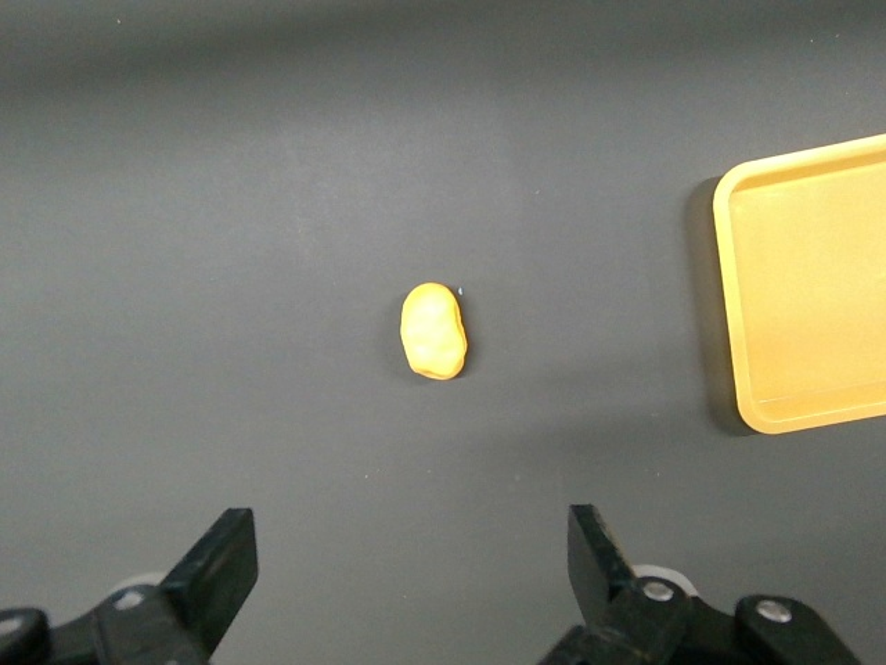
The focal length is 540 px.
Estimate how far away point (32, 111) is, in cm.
52.3
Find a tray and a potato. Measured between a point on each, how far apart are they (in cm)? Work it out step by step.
Tray: at (816, 277), depth ~ 52.1 cm
Potato: at (434, 330), depth ~ 49.3 cm
Difference across the image ~ 37.7 cm
Depth difference = 52.1 - 49.3 = 2.8 cm
Straight-line distance = sqrt(difference across the image**2 + depth difference**2) = sqrt(37.7**2 + 2.8**2) = 37.8 cm
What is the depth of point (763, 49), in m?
0.499
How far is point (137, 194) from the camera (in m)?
0.532
